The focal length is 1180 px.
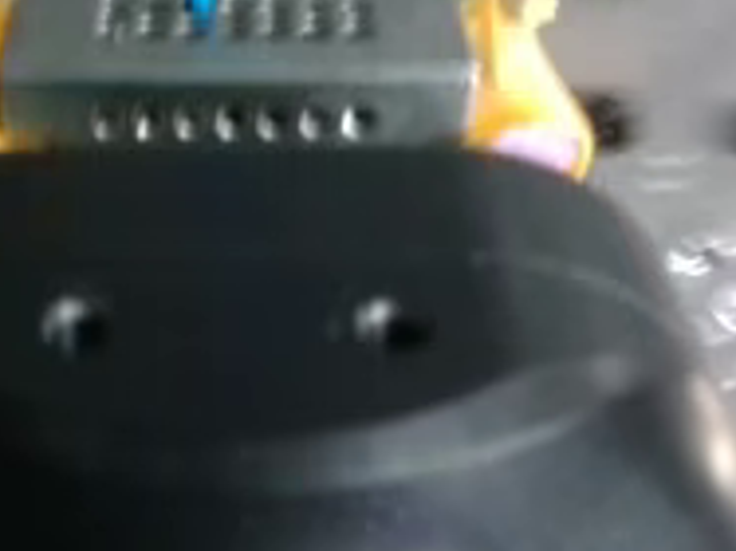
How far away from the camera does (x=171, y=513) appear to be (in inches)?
2.60

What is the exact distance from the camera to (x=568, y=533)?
0.074 metres

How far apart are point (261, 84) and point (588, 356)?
0.049m

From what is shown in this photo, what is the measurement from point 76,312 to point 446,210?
2.8cm

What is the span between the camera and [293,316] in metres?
0.077

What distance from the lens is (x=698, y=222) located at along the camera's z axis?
23.4cm

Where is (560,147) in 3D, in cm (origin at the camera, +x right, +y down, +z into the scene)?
(1.9, -1.3, 12.5)

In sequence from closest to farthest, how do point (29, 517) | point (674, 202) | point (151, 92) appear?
point (29, 517)
point (151, 92)
point (674, 202)

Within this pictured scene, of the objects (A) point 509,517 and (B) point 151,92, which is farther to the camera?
(B) point 151,92

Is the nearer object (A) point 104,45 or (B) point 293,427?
(B) point 293,427

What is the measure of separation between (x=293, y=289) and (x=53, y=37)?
0.174 ft

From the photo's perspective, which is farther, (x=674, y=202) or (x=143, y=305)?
(x=674, y=202)

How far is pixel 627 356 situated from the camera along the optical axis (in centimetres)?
8.1

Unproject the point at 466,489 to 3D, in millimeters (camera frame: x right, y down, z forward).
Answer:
(6, 13, 71)

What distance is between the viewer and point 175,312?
0.077 metres

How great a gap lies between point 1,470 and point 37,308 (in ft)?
0.041

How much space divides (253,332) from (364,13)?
0.057m

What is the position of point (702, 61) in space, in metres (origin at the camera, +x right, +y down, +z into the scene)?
(0.058, -0.038, 0.220)

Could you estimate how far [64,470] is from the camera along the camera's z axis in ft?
0.220

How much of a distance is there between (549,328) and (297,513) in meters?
0.022

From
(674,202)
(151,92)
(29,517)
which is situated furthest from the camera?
(674,202)

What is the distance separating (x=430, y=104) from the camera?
0.388ft

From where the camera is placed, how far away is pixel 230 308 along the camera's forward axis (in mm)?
77
